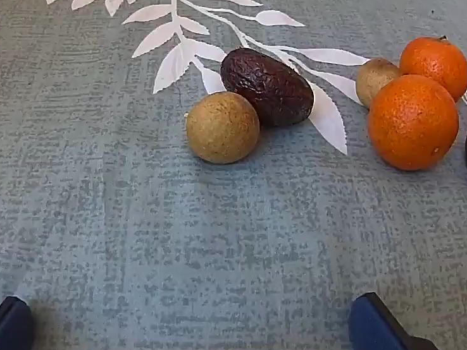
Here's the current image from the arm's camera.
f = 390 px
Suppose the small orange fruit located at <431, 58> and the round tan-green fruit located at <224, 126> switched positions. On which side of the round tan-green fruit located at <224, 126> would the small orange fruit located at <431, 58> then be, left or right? left
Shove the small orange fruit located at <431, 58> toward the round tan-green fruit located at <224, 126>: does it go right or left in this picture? left
